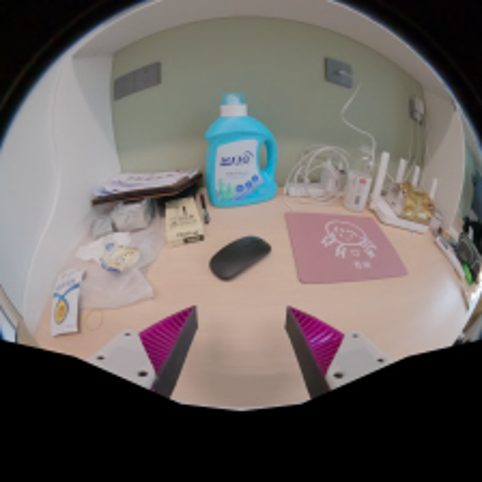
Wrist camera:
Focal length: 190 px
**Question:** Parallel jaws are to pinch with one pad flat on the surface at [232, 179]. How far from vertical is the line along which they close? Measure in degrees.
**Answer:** 89

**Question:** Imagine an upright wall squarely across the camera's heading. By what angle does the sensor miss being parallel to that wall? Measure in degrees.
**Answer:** 39

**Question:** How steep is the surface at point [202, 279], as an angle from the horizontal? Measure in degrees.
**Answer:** 0

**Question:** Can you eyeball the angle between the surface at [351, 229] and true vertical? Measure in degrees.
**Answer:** 90

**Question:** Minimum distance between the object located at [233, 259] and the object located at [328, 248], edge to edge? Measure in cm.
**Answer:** 4.4

